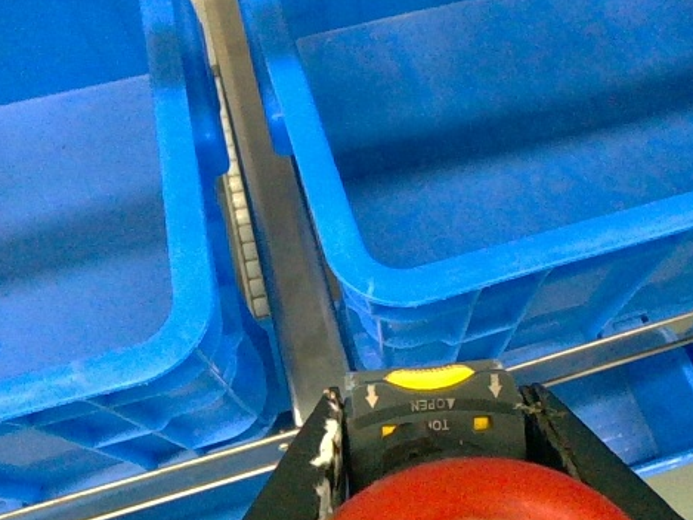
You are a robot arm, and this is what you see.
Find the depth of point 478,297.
Roughly 227 millimetres.
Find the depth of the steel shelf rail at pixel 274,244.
Roughly 390 millimetres.
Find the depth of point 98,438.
Roughly 265 millimetres.
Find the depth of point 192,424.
Roughly 295 millimetres.
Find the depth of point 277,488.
Roughly 69 millimetres.
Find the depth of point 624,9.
Roughly 491 millimetres.
